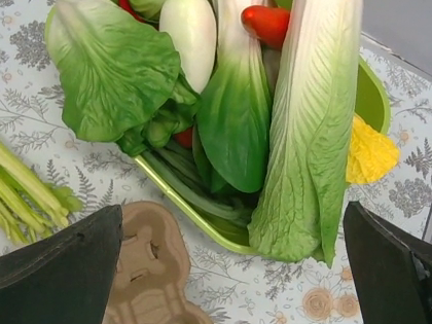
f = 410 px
Operator: Camera view: the green vegetable tray at (370, 102) left or right of the gripper?
[a] left [b] right
Robot: [b] right
Operator: Where along the depth axis is the green vegetable tray at (370, 102), counting from the camera?
[a] 49.3 cm [b] 33.6 cm
Robot: [a] 49.3 cm
Operator: Work out how far the cardboard carrier at (154, 323) is from the camera's viewpoint.
[a] 20.3 cm [b] 39.5 cm
Robot: [b] 39.5 cm
Operator: Which way to the cardboard carrier at (154, 323) from the tool tip, left or right?
[a] right [b] left
Robot: [b] left
